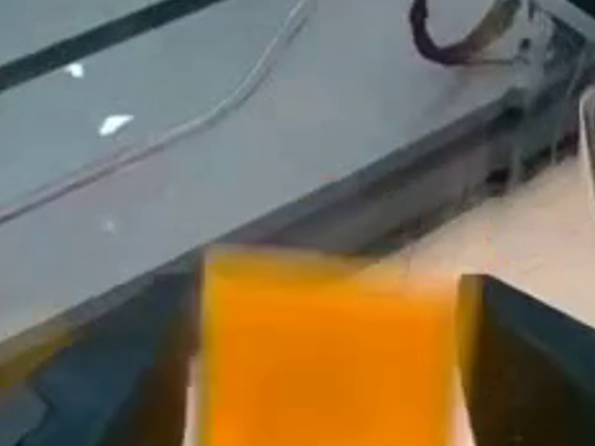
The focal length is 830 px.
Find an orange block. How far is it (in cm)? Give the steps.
Location: (329, 342)
Edge pixels: (202, 398), (452, 413)
Span in pixels = sqrt((452 - 202)^2 + (413 - 398)^2) = 250 px
Real span: about 2.9 cm
Distance from the camera = focal length * real span / span in pixels = 830 * 2.9 / 250 = 9.6 cm
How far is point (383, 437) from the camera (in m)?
0.10
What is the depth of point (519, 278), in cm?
23.8
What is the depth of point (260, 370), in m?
0.10
